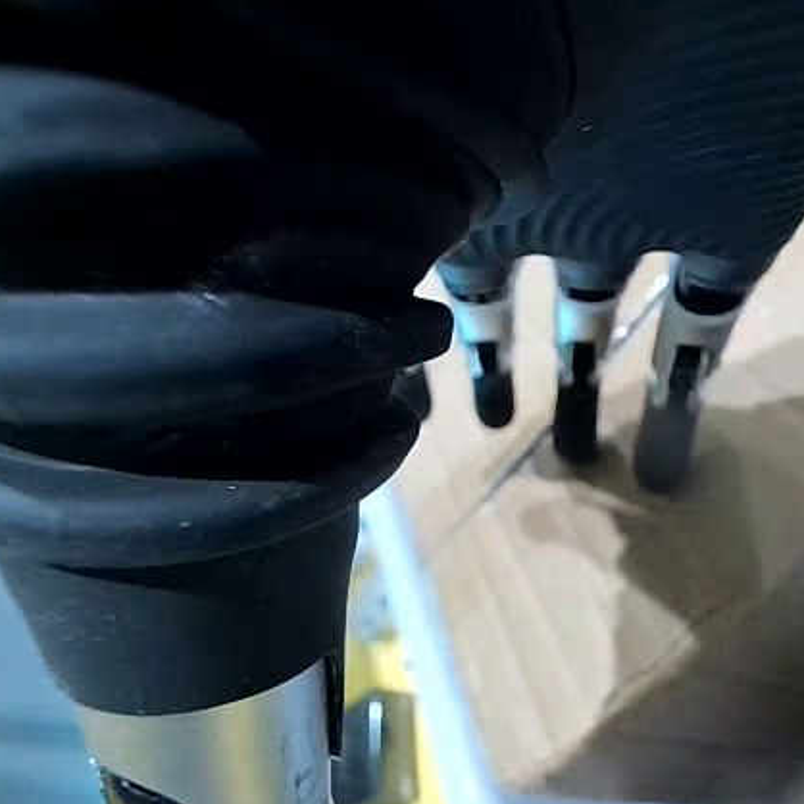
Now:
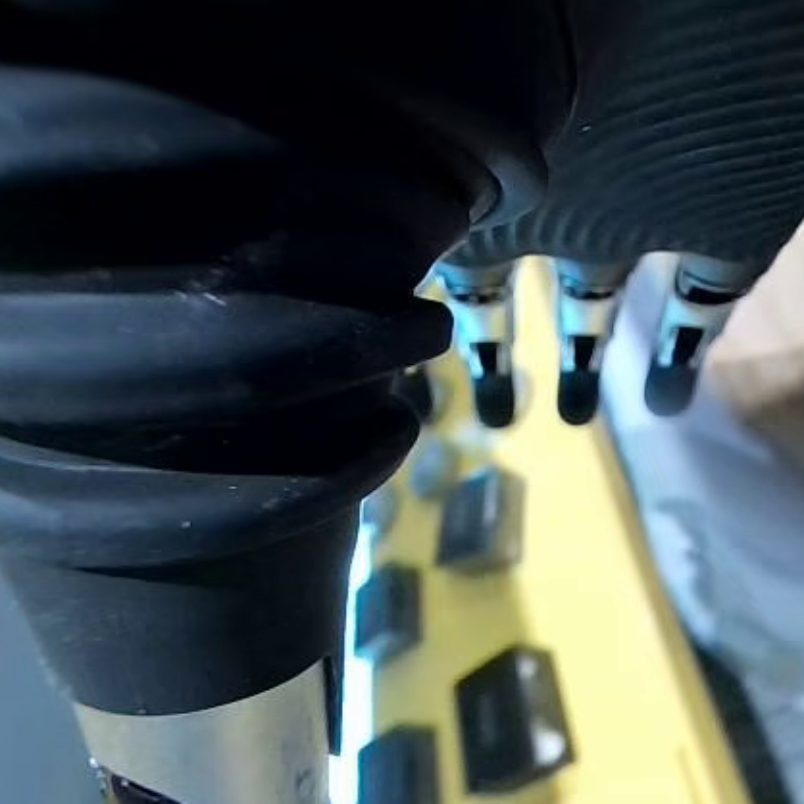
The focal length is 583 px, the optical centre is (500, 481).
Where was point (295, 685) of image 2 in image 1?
on the gripper
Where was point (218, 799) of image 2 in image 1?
on the gripper
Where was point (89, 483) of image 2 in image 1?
on the gripper
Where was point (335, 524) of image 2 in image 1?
on the gripper
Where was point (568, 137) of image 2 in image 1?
on the gripper
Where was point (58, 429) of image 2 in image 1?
on the gripper
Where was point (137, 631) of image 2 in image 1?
on the gripper
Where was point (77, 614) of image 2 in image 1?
on the gripper
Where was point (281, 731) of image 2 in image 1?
on the gripper
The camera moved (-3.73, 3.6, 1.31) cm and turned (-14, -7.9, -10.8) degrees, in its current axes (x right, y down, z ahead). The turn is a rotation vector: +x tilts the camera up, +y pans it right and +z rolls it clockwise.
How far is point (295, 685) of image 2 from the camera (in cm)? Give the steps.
In image 1: it moves with the camera, so can't triangulate
Depth ~ 7.2 cm
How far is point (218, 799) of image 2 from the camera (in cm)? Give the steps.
In image 1: it moves with the camera, so can't triangulate
Depth ~ 7.4 cm
